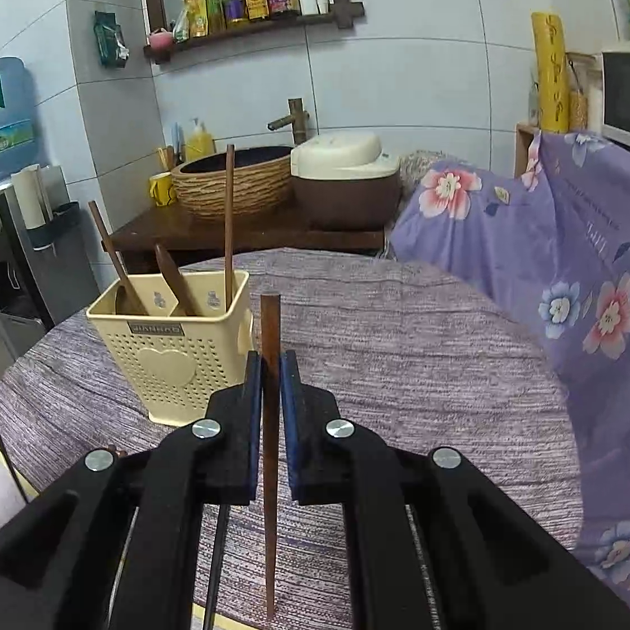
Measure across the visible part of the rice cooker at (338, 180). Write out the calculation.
Actual size ≈ 22.4 cm
Edge pixels: (293, 182), (399, 179)
Size in the image = √((399 - 293)² + (182 - 179)²) = 106 px
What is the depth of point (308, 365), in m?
0.403
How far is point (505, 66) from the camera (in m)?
0.778
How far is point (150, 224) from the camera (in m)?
1.002
